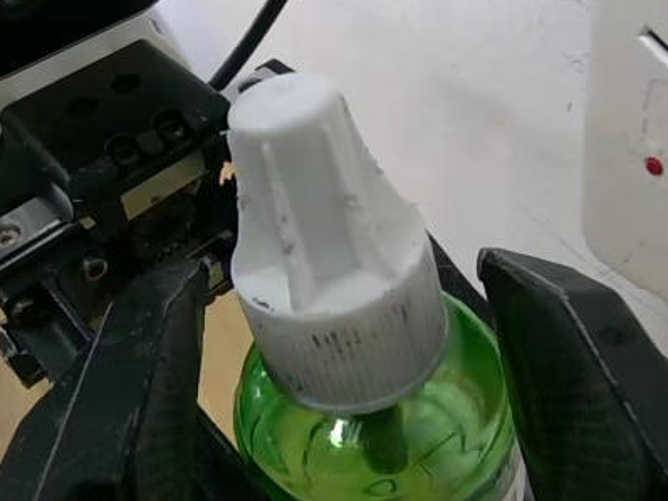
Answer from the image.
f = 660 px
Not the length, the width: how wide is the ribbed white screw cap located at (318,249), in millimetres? Just about 27 mm.
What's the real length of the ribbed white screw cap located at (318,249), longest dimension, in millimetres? About 48 mm, I think.
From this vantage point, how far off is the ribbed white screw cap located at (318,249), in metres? It's 0.085 m away.
